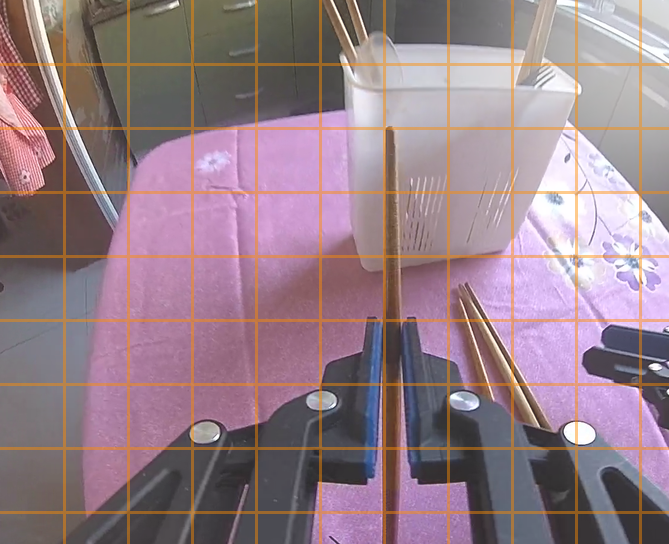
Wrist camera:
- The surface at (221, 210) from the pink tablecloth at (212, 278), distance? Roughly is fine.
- 8 centimetres
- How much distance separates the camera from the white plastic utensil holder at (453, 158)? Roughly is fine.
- 20 centimetres
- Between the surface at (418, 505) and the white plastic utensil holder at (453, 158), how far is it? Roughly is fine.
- 21 centimetres
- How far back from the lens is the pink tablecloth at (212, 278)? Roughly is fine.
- 30 centimetres
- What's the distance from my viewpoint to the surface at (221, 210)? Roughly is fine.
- 34 centimetres
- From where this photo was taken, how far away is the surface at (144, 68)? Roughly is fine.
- 127 centimetres
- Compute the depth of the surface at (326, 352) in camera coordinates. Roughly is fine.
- 25 centimetres
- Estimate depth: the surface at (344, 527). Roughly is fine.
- 18 centimetres
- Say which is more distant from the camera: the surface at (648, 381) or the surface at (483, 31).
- the surface at (483, 31)
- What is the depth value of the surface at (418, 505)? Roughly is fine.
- 19 centimetres
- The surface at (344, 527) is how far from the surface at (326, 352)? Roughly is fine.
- 12 centimetres
